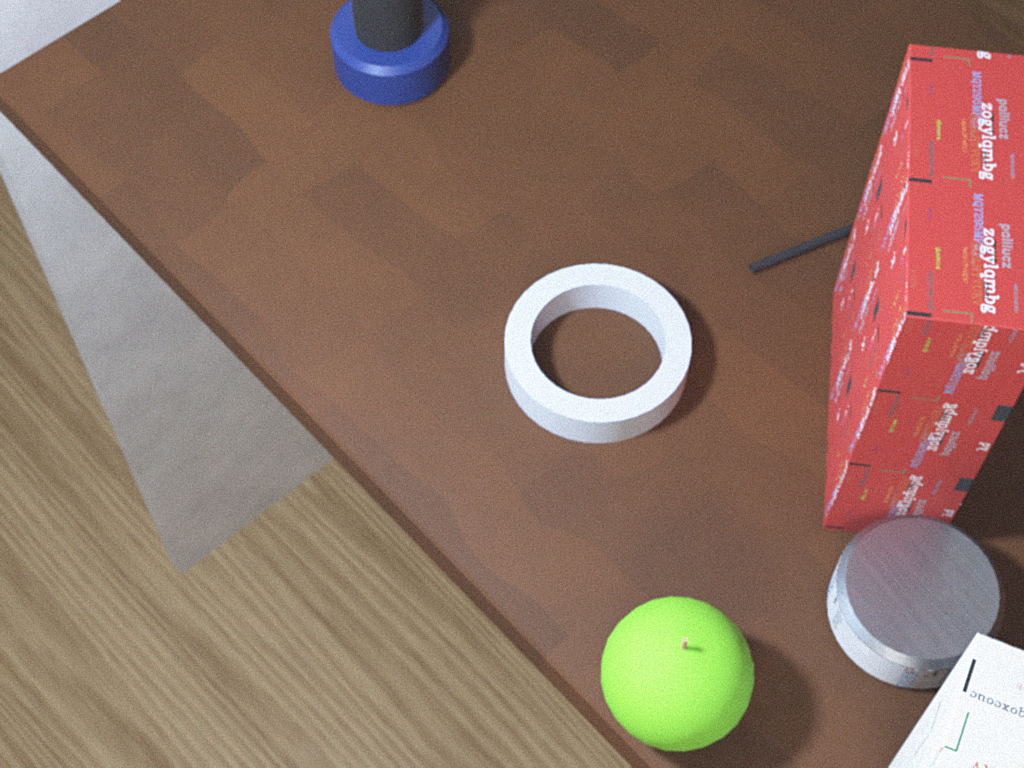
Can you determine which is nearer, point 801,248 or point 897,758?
point 897,758

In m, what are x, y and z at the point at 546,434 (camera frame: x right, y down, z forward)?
(0.019, 0.028, 0.897)

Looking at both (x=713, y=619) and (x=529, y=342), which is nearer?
(x=713, y=619)

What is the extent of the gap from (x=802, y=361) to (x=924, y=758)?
12.24 inches

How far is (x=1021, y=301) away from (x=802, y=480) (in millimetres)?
220

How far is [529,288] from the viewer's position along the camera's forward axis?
0.92 m

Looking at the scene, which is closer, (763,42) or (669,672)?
(669,672)

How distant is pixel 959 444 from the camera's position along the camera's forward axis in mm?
772

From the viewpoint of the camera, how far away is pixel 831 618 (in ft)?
2.73

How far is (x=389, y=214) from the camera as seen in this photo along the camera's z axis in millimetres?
974

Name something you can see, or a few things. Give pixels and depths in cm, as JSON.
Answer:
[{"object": "box", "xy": [930, 294], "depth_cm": 69.2}, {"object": "can", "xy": [913, 599], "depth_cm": 80.9}]

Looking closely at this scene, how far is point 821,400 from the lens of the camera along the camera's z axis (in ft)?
2.98

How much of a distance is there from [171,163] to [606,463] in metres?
0.34

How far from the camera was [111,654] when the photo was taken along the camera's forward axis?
1.63m

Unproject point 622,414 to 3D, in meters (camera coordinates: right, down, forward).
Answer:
(0.060, 0.017, 0.876)

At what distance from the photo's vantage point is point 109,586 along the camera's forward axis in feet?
5.47

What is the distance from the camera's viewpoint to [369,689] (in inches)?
63.41

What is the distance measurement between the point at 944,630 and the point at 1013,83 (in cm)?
26.8
